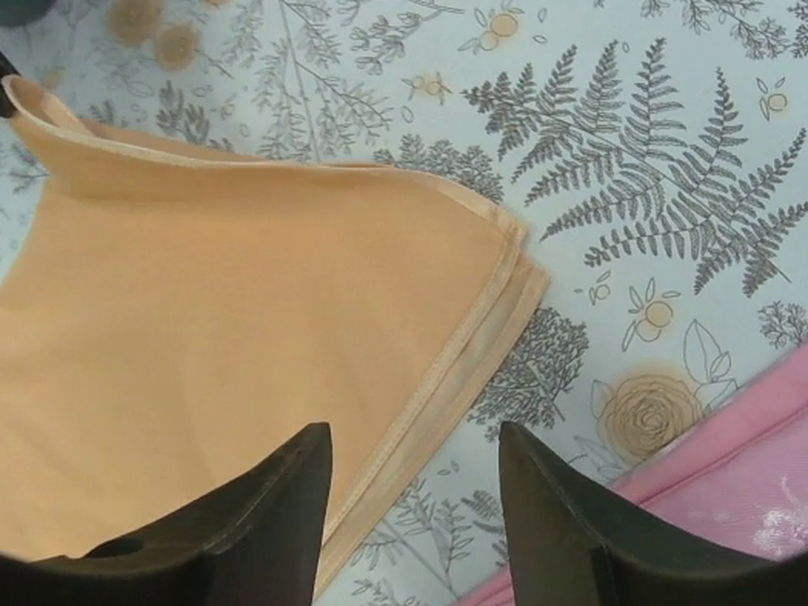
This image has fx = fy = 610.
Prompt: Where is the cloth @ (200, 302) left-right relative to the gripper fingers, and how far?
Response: 11.1 cm to the left

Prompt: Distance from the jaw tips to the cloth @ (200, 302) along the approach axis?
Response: ~13.9 cm

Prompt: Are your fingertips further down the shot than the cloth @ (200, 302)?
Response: yes

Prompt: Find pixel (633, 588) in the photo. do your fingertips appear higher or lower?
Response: higher

